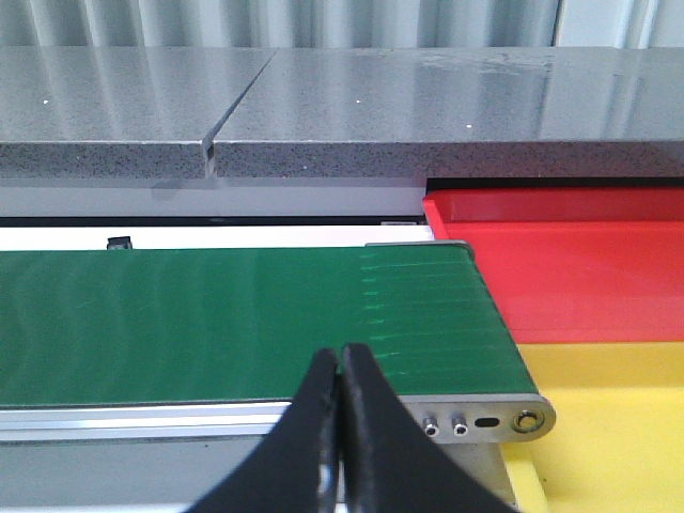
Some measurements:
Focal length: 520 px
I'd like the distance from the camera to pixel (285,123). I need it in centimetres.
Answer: about 57.0 centimetres
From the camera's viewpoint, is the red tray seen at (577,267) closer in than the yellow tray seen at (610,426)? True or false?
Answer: false
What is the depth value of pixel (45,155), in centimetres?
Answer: about 52.0 centimetres
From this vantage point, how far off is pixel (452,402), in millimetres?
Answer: about 249 millimetres
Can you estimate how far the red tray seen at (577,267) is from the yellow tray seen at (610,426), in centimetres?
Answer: about 19.2 centimetres
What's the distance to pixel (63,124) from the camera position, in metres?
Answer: about 0.567 metres
